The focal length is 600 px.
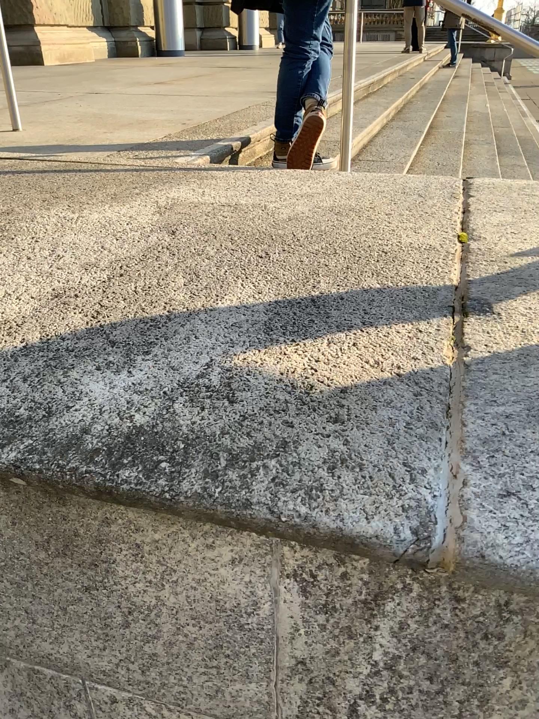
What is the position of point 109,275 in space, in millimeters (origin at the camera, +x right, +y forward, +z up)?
(-264, 992, 127)

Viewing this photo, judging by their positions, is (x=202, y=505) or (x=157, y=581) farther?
(x=157, y=581)

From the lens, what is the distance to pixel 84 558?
0.83 meters

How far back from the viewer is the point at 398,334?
31.1 inches

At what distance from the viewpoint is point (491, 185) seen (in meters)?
1.56

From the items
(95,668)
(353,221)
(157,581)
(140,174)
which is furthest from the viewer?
(140,174)

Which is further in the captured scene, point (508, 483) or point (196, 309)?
point (196, 309)

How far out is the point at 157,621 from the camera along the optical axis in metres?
0.85

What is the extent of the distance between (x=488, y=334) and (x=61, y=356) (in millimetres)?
555

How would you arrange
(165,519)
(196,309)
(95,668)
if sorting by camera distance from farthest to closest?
(95,668), (196,309), (165,519)

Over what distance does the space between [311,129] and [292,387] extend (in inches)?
78.1

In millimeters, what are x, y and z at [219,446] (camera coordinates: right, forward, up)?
(-50, 602, -96)

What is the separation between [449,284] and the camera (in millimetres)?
934

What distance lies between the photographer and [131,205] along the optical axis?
1.37m

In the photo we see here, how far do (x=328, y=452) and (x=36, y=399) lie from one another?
1.12ft

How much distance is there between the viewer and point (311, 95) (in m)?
2.43

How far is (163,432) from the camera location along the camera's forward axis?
62 centimetres

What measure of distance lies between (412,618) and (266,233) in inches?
28.8

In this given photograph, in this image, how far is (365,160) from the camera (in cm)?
350

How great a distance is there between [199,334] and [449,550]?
0.43 meters

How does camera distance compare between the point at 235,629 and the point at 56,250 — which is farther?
the point at 56,250

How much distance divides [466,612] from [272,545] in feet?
0.75

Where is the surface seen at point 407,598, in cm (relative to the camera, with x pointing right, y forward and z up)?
(16, 68, -28)
